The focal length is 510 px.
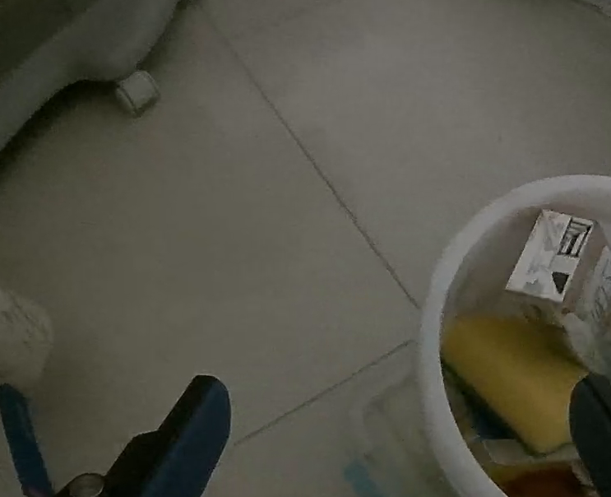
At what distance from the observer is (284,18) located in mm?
754

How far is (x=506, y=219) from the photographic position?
21.3cm

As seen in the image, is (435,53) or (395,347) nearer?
(395,347)

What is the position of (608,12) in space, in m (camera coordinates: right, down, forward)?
(0.528, -0.435, 0.716)

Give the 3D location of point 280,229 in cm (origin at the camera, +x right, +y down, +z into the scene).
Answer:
(-2.9, -2.1, 56.0)

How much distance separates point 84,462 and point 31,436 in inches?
2.63

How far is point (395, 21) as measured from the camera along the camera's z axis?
72.9 cm

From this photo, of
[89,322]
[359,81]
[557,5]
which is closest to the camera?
[89,322]

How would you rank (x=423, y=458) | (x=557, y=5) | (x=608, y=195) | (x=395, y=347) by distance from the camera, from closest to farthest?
(x=608, y=195) → (x=423, y=458) → (x=395, y=347) → (x=557, y=5)

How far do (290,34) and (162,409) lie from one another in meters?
0.56

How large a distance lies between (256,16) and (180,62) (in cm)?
14.8

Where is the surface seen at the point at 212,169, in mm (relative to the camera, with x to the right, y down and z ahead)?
(-116, -95, 611)

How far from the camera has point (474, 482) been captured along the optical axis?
15.1 cm

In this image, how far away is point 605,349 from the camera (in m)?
0.21

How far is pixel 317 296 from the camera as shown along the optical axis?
517 mm

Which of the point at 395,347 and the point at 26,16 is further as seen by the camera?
the point at 26,16

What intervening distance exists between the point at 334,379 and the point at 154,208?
296mm

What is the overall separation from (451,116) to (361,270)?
25.4 cm

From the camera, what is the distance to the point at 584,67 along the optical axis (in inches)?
25.93

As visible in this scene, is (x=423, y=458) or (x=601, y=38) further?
(x=601, y=38)

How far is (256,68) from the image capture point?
69.6 centimetres

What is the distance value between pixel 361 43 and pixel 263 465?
58.6cm

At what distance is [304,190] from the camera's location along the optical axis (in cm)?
58.3
